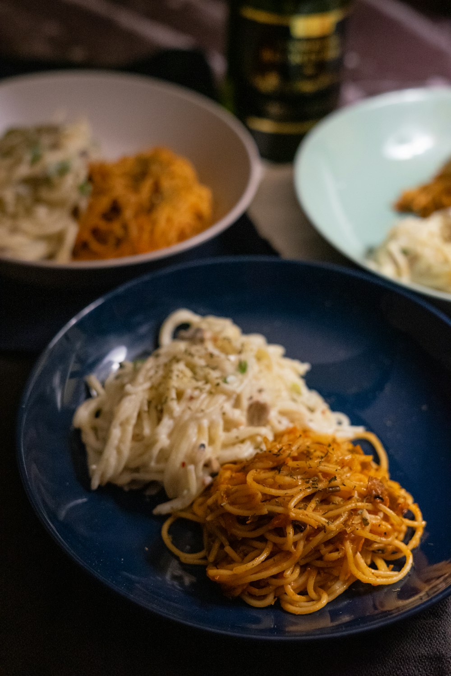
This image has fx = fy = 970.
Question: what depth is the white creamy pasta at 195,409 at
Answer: 19.1in

